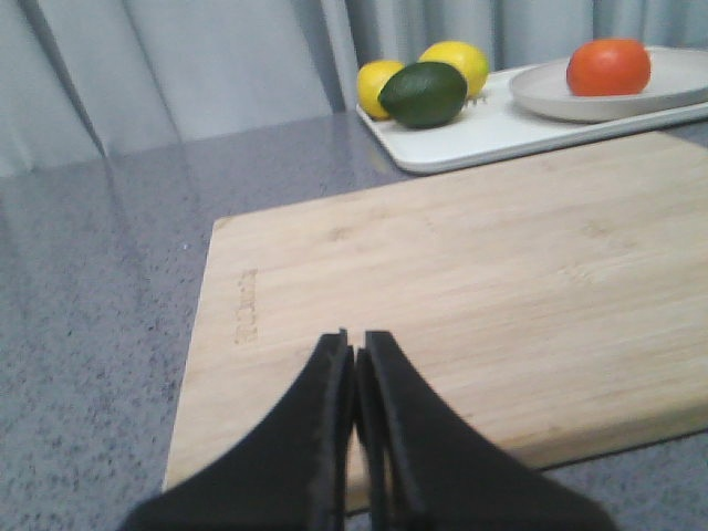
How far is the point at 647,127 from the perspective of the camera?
44.4 cm

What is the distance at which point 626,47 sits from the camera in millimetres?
471

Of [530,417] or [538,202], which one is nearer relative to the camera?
[530,417]

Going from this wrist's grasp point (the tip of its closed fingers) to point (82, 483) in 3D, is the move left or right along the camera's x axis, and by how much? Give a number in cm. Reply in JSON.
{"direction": "left", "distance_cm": 10.2}

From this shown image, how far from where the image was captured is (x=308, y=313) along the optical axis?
0.253 metres

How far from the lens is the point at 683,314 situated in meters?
0.215

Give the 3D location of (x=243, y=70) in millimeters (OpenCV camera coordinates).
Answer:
(-128, -199, 632)

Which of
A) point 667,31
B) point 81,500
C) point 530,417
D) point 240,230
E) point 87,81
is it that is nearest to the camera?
point 530,417

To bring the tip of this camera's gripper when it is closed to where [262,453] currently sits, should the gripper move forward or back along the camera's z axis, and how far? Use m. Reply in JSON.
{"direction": "back", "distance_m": 0.048}

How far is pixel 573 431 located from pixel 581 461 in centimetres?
1.5

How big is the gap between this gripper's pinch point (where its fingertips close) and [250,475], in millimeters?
55

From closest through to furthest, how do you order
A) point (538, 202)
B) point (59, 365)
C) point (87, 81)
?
point (59, 365)
point (538, 202)
point (87, 81)

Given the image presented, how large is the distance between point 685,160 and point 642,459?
235mm

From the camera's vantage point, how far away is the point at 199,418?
0.662 ft

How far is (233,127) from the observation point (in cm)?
66.0

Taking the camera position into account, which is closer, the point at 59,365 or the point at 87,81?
the point at 59,365

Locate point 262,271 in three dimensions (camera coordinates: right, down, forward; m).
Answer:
(-0.050, 0.016, 0.297)

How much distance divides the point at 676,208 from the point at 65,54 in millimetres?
583

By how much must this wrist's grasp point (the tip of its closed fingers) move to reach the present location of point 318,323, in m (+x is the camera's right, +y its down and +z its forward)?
(-0.016, 0.003, 0.129)

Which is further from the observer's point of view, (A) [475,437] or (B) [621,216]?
(B) [621,216]

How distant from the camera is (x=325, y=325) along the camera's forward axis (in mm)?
242

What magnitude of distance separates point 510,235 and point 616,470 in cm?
14.0

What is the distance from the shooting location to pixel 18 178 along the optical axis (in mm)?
612

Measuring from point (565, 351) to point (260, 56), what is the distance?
52.6cm

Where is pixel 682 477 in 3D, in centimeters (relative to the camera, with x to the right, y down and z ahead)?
(10.2, 7.3, 17.1)

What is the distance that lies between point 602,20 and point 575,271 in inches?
23.21

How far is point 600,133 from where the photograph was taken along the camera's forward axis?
0.437 meters
